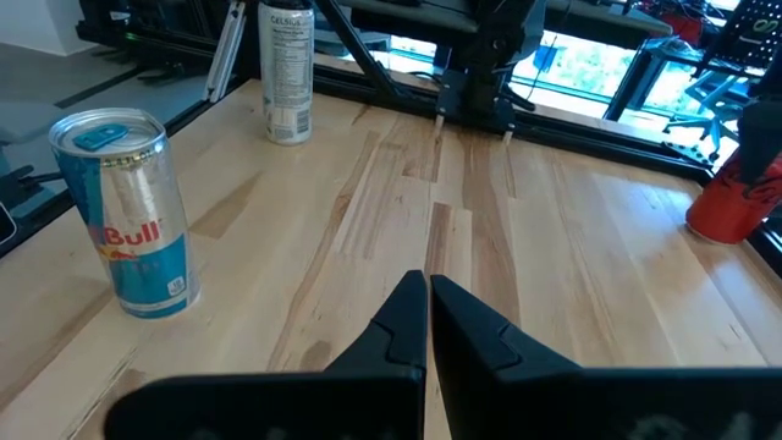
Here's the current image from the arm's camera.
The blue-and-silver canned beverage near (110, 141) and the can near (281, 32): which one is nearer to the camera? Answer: the blue-and-silver canned beverage
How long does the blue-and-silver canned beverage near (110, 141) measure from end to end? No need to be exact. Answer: 5 in
